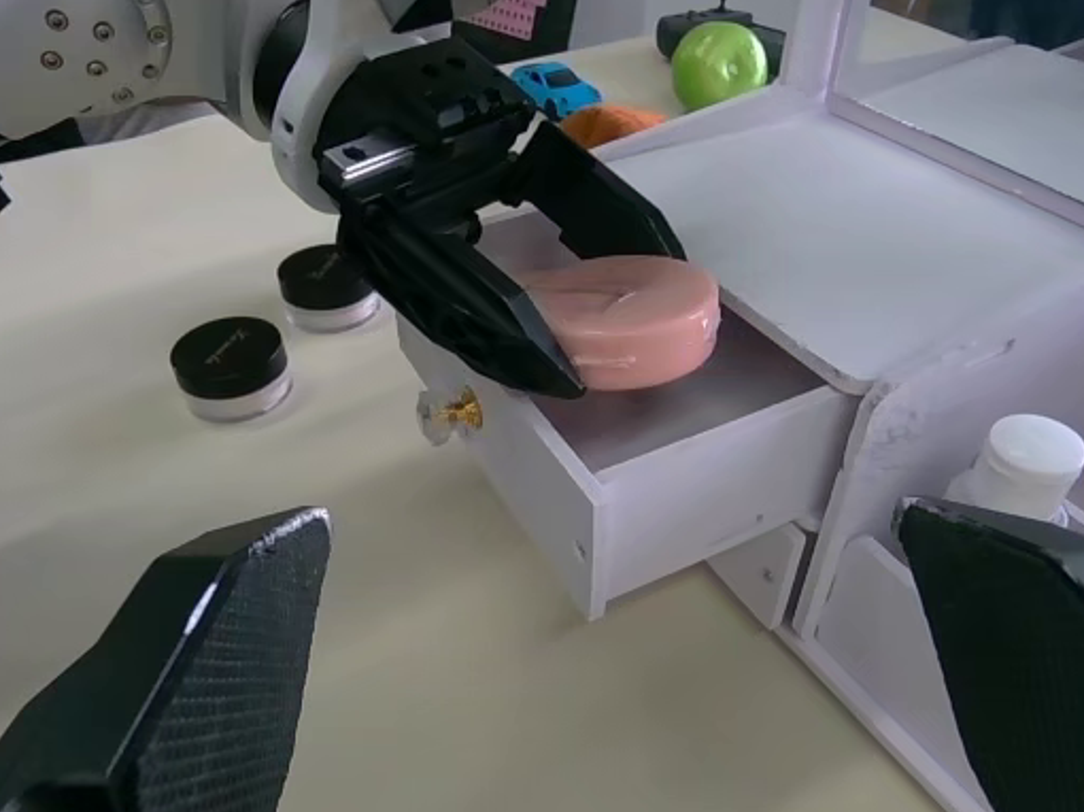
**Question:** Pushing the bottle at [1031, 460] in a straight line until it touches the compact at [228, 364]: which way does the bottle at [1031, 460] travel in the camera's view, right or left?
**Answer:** left

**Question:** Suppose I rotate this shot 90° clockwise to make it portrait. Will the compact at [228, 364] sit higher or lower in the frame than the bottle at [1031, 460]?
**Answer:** higher

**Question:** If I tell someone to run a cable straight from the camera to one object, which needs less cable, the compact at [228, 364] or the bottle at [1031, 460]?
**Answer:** the bottle

